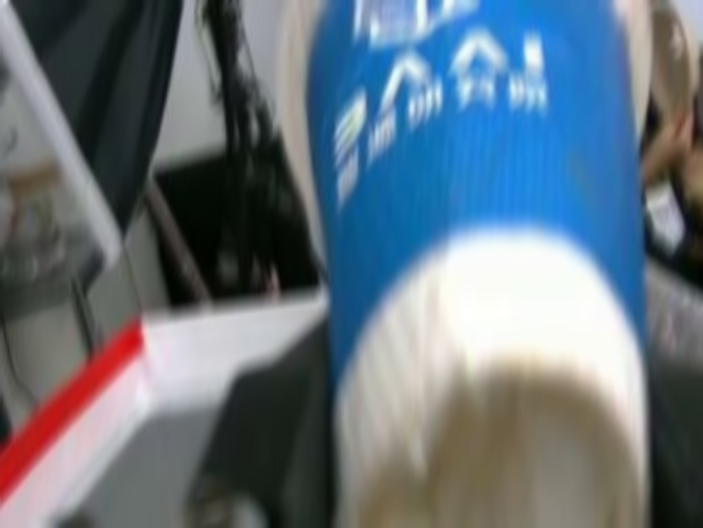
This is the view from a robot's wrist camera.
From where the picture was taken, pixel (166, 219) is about 253 centimetres away.
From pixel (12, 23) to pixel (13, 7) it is 5 centimetres.
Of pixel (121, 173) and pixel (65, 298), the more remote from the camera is pixel (65, 298).
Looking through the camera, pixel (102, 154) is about 111 centimetres away.
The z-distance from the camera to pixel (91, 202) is 108 centimetres.
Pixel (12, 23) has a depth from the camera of 101 centimetres.
